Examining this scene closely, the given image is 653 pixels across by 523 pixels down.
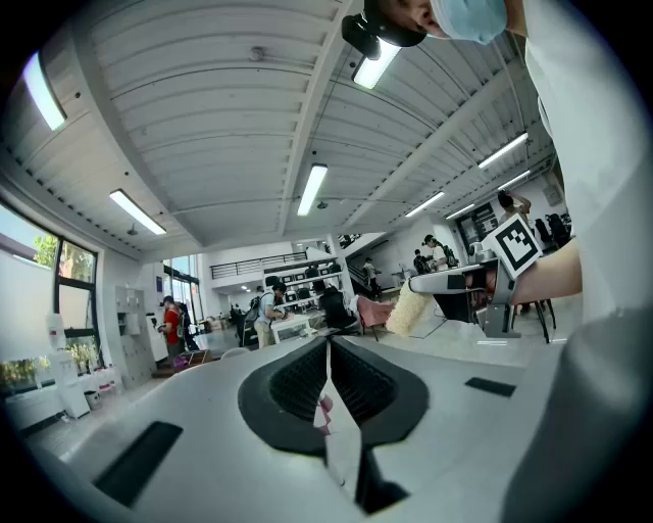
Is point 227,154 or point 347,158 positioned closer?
point 227,154

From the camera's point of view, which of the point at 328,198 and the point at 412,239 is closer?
the point at 328,198

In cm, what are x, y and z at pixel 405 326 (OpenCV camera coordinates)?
(12.3, 10.2, 21.4)

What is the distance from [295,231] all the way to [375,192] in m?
2.244

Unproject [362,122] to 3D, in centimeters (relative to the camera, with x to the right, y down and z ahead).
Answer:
(43.9, -170.5, 147.1)

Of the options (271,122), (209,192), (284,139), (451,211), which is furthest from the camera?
(451,211)

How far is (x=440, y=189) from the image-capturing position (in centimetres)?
337.0

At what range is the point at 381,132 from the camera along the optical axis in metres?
1.649

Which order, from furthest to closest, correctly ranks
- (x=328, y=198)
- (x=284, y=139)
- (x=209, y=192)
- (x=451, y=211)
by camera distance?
(x=451, y=211) > (x=328, y=198) > (x=209, y=192) > (x=284, y=139)

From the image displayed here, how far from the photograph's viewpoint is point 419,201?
392.6cm

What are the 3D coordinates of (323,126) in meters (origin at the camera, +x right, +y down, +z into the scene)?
(-0.034, -1.589, 1.460)

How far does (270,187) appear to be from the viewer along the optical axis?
90.06 inches

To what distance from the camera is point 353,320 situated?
2.855 meters

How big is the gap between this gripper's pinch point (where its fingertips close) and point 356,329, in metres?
3.565

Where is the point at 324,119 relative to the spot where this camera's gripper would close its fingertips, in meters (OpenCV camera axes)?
(-0.029, -1.664, 1.257)

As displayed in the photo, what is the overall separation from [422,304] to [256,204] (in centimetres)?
297.9

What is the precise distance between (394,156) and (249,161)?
87.78 inches

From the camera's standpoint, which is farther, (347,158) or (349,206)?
(349,206)

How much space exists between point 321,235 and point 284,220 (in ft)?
4.574

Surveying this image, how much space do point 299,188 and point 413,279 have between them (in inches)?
106.66

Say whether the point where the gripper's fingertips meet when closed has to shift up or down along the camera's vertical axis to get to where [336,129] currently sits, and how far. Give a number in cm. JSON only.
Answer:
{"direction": "up", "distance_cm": 166.5}

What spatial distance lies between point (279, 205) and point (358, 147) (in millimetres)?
1780

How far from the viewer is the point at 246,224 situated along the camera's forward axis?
3.108 m

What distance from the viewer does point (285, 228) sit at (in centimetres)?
383.7

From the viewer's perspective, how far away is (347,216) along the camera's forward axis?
4.039 meters

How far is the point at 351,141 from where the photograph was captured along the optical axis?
1.754 metres

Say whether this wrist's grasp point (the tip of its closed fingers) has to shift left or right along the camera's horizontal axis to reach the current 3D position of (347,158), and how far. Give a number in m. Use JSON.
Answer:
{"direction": "right", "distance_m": 0.305}
